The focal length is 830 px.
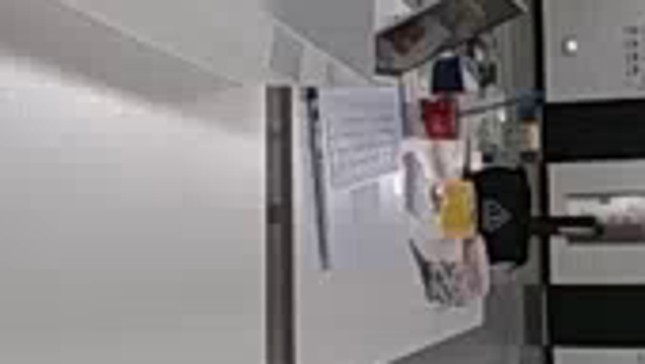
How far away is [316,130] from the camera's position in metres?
0.974

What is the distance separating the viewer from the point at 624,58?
7.582 meters

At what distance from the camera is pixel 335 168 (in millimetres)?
1020

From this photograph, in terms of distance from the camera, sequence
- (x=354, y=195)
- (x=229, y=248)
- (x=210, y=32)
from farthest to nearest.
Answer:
(x=354, y=195) → (x=229, y=248) → (x=210, y=32)

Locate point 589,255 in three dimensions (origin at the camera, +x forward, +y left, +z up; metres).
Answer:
(7.660, -2.548, -0.706)

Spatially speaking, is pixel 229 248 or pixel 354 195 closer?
pixel 229 248

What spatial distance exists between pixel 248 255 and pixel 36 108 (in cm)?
22.5

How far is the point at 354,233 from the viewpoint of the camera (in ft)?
3.539

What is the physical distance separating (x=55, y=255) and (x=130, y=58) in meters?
0.119

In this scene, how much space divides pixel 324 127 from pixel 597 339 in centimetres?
718.1

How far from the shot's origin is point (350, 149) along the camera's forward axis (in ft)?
3.529

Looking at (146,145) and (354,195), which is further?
(354,195)

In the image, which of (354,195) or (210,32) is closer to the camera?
(210,32)

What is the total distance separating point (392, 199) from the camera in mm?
1249

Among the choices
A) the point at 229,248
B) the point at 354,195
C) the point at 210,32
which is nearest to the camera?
the point at 210,32

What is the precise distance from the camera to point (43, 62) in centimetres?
37.6

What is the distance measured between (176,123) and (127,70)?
0.177 ft

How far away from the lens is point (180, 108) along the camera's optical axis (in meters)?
0.489

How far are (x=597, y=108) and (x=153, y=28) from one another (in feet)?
25.382

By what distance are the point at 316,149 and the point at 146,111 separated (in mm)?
530

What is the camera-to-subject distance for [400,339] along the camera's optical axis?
1.282m

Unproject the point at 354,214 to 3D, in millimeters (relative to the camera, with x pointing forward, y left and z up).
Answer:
(1080, -44, -42)

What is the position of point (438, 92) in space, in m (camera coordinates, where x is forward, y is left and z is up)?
(1.550, -0.221, 0.169)
